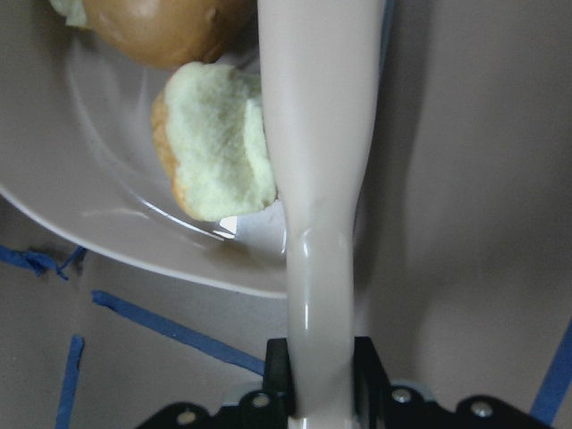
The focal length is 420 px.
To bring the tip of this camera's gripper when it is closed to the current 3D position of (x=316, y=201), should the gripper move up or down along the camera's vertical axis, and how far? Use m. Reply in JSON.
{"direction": "up", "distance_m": 0.062}

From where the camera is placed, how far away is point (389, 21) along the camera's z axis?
184 mm

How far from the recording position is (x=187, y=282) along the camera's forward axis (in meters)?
0.23

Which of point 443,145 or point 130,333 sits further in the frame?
point 130,333

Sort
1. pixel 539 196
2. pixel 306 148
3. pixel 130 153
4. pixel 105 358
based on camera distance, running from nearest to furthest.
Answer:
pixel 306 148, pixel 539 196, pixel 130 153, pixel 105 358

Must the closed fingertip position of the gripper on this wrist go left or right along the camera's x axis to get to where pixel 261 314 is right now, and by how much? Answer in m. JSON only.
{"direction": "left", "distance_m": 0.026}

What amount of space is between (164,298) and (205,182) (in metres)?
0.10

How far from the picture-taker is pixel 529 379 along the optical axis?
0.19 m

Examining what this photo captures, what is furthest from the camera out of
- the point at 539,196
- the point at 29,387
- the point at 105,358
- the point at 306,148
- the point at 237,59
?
the point at 29,387

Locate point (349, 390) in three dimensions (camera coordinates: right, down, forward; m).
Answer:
(0.020, 0.058, 0.137)

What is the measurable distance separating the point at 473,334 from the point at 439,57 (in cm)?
12.6

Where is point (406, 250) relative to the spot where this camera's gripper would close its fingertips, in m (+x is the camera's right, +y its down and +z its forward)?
(0.044, -0.041, 0.036)

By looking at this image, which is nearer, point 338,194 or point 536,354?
point 338,194

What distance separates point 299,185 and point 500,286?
110 millimetres

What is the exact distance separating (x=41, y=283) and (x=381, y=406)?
233mm

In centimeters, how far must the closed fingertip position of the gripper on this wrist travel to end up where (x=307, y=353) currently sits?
2.8

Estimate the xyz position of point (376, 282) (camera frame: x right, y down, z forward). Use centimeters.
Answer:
(4.3, 3.3, 20.2)

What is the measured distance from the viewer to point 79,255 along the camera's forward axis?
9.81 inches

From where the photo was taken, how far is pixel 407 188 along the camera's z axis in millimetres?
192

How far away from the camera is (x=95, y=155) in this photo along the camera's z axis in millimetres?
233

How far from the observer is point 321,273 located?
13.8 cm

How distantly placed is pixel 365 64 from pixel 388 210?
77 millimetres

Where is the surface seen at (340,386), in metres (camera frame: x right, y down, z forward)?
(0.017, 0.056, 0.135)

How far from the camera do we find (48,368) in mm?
267

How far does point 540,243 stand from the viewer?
180 millimetres

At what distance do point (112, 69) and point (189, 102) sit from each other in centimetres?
9.1

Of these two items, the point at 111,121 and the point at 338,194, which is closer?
the point at 338,194
